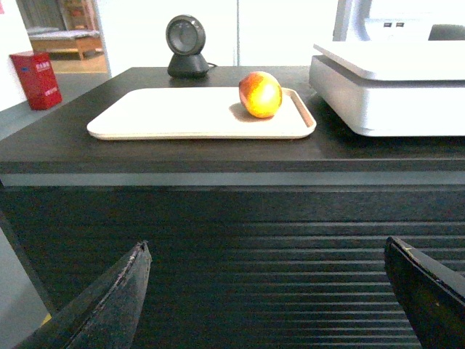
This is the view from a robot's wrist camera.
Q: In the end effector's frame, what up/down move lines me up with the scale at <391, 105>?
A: down: 21 mm
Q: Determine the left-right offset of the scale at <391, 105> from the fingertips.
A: right: 158 mm
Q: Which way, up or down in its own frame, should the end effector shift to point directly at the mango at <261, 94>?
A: down
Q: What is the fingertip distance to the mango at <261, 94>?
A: approximately 338 mm
